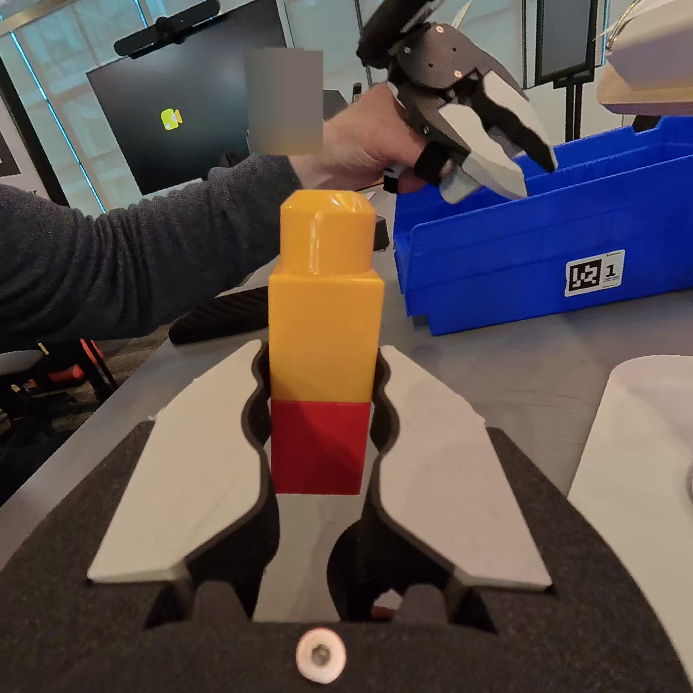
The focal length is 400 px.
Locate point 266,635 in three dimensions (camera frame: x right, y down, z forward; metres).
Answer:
(-0.010, 0.037, 0.047)

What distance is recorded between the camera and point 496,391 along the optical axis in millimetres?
283

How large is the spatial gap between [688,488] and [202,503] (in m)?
0.21

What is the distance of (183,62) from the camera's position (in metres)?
3.31

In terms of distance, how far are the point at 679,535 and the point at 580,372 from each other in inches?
5.12

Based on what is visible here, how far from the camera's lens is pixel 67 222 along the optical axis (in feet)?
1.21

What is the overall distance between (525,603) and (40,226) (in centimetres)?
44.7

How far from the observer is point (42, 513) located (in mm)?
271

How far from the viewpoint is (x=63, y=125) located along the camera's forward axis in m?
4.83

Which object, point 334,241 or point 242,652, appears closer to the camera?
point 242,652

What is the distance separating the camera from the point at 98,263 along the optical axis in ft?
1.25

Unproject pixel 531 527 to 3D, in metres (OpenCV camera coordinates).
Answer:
(0.032, 0.032, 0.069)

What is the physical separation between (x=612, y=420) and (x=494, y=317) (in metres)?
0.15

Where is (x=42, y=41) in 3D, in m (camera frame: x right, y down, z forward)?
(-3.342, -3.284, 4.420)

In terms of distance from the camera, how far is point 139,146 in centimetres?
359.0

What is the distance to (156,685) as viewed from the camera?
1.62 inches

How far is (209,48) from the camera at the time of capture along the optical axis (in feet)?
10.67

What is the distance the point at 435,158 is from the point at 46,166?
2.274 feet
